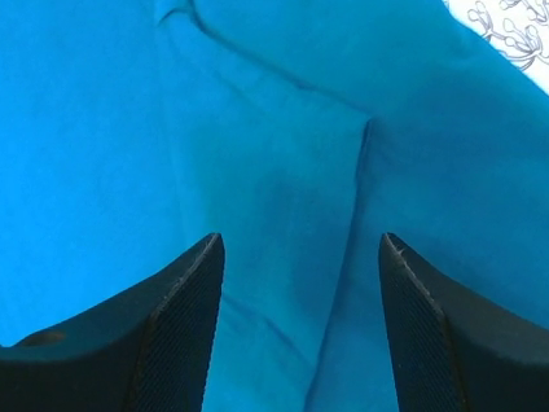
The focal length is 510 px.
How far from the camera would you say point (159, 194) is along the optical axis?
19.6 centimetres

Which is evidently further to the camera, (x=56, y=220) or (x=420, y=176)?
(x=56, y=220)

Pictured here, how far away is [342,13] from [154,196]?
9.7 centimetres

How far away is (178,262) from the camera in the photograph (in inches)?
4.74

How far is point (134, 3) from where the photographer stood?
0.605ft

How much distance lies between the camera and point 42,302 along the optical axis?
227 mm

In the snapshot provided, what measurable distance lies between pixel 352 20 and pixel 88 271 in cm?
14.4

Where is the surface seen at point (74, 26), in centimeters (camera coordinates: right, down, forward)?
(-7.7, -6.9, 19.6)

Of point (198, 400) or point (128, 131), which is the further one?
point (128, 131)

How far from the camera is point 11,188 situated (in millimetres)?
222

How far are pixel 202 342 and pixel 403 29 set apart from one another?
0.107 metres

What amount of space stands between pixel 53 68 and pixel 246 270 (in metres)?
0.111

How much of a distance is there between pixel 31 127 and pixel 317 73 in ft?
0.409

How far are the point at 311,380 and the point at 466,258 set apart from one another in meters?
0.071

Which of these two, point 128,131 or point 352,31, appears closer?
point 352,31

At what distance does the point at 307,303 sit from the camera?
18.0cm

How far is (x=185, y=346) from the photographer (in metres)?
0.102

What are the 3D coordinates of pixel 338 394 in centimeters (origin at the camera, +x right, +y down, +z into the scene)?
(2.3, 6.7, 18.3)

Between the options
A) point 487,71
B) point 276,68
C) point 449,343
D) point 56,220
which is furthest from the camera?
point 56,220

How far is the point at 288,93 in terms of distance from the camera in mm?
168

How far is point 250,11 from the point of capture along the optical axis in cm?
16.6

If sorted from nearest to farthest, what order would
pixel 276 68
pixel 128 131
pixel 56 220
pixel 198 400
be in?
pixel 198 400
pixel 276 68
pixel 128 131
pixel 56 220

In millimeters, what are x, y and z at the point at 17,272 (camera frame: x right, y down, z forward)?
(-112, 29, 229)
